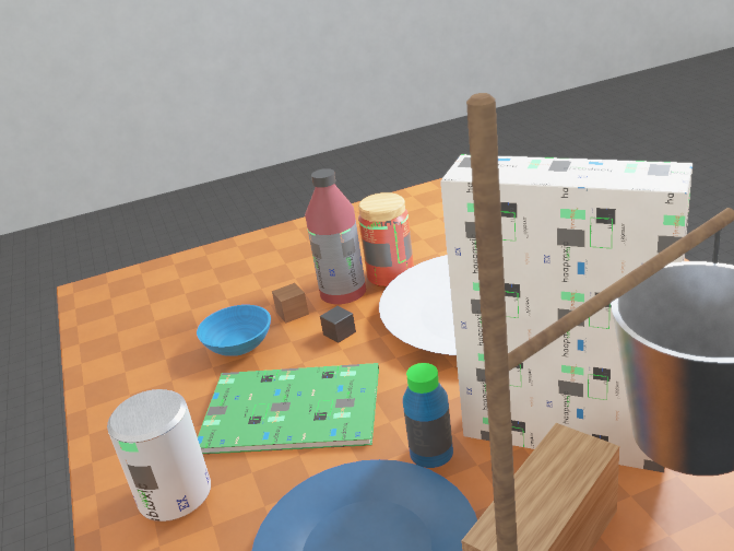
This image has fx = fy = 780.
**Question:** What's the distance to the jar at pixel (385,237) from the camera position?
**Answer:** 104.0 cm.

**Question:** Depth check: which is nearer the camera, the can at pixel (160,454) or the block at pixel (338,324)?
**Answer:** The can.

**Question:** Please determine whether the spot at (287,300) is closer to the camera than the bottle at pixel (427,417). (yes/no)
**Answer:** No.

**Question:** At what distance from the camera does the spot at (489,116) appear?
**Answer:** 31.0 cm.

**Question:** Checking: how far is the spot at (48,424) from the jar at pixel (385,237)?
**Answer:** 175.2 cm.

